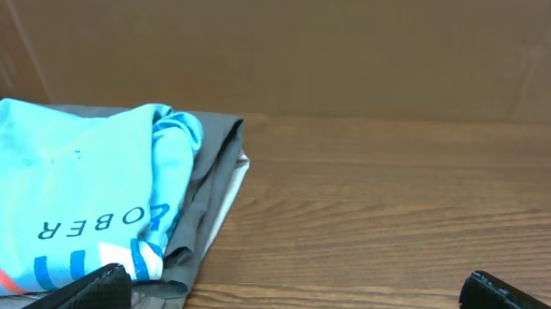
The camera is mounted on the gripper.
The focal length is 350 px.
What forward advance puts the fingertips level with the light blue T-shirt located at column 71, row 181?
15.2 cm

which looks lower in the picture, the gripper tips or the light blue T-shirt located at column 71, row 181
the gripper tips

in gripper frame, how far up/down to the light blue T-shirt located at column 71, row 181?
5.4 cm down

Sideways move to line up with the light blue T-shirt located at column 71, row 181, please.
16.7 cm left

